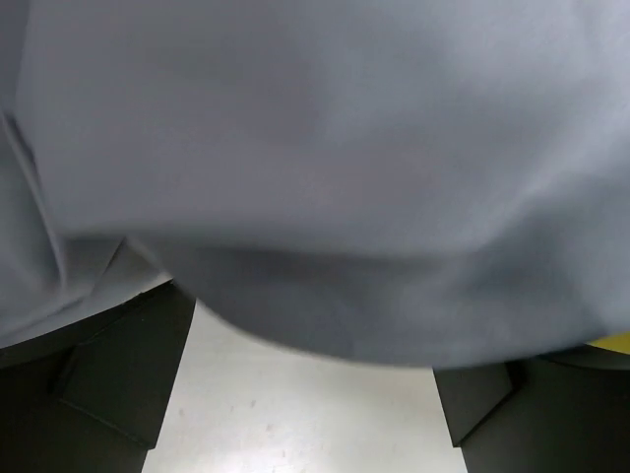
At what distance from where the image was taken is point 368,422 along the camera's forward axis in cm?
27.7

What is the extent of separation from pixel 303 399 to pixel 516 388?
20.3 cm

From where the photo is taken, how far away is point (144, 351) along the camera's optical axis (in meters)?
0.110

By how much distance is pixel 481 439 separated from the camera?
0.093m

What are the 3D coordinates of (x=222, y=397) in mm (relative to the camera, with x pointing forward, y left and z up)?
(237, 59, -96)

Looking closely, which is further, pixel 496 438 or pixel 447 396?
pixel 447 396

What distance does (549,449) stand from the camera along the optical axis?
0.228 ft

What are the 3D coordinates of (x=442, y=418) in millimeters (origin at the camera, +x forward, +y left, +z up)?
(304, -99, -140)

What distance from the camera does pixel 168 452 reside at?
221 mm

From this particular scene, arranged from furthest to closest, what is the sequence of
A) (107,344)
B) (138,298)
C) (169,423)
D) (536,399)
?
(169,423) > (138,298) > (107,344) > (536,399)

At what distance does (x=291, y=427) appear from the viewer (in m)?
0.253

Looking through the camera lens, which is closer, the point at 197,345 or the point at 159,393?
the point at 159,393

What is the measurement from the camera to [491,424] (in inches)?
3.45

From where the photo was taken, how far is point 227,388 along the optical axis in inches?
9.40

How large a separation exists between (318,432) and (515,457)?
20.3 centimetres

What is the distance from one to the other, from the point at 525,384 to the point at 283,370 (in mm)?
200

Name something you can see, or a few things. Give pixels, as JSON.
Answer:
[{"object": "hanging pillowcase", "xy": [325, 168]}]
